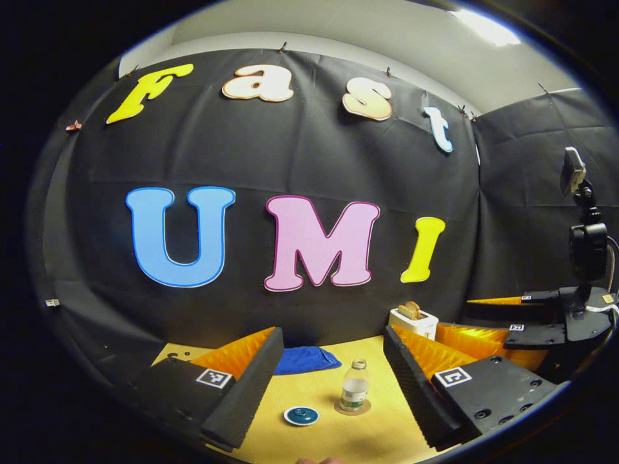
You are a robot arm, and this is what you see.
The image puts the point at (413, 137) at a depth of 26 in.
Going straight from the point at (363, 142) to the point at (275, 227) covers 17 in.
From the camera's viewpoint, the closer of the point at (275, 227) and the point at (277, 356) is the point at (277, 356).
In the depth comparison of the point at (188, 248) and the point at (399, 189), the closer one is the point at (188, 248).
The distance between the lens and the point at (433, 266) is 29 in.
Measured from the camera, the point at (363, 142) is 25 in away.
